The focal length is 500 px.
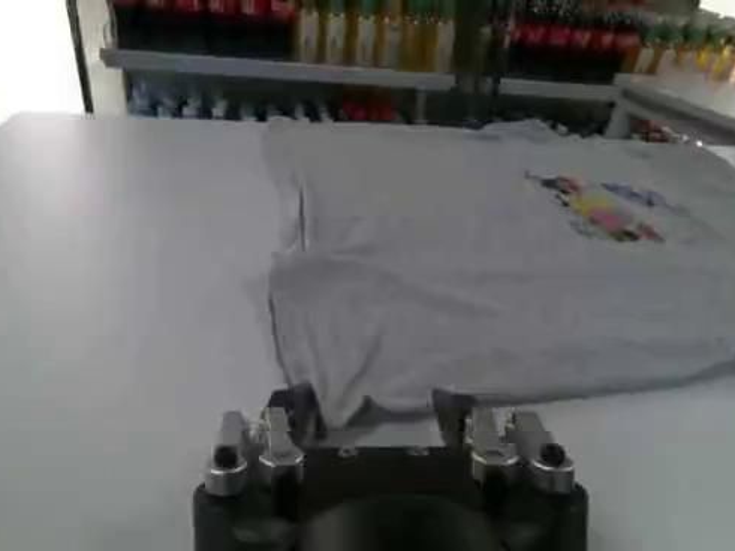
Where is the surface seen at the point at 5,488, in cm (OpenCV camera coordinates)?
(-13.5, 8.0, 17.6)

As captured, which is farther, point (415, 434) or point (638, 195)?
point (638, 195)

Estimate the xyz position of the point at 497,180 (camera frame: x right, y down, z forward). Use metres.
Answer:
(0.133, -0.097, 0.515)

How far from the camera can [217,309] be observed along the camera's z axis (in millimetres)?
282

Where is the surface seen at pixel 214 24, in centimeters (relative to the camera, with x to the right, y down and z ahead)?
(-36.7, -60.1, 117.0)

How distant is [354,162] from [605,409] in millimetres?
339

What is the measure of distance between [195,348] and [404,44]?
123.4cm

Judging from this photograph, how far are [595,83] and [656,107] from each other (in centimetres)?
27.5

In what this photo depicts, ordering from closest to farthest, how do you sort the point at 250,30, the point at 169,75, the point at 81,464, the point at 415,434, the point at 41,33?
1. the point at 81,464
2. the point at 415,434
3. the point at 250,30
4. the point at 169,75
5. the point at 41,33

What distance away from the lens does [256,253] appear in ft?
1.108

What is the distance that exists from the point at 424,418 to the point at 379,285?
0.366 ft

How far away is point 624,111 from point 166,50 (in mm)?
1160

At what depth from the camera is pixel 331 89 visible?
57.71 inches

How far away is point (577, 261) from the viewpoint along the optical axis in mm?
386

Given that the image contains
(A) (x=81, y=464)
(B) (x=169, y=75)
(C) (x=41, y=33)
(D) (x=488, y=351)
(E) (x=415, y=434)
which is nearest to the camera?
(A) (x=81, y=464)

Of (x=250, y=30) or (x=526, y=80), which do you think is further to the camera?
(x=526, y=80)

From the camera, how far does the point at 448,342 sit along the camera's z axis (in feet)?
0.915

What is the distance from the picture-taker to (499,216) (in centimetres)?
43.9

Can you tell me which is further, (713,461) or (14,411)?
(713,461)

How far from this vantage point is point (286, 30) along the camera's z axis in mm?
1223

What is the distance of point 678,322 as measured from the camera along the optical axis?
1.075 ft

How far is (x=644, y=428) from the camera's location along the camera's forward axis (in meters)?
0.248

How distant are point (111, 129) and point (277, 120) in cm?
18.2
